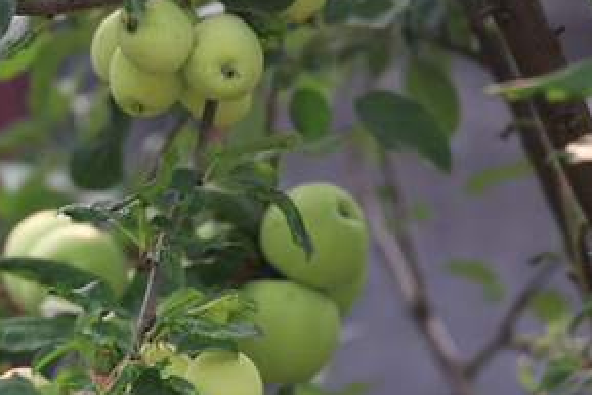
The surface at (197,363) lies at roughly 0.911 m from the camera.
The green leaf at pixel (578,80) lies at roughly 0.692 m from the camera.
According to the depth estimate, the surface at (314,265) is 1.086 m from the camera.
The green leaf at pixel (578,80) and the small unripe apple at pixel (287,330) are 0.395 m apart.
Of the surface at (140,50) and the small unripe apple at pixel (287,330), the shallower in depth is the surface at (140,50).
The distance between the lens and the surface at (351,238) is 1.094 m.
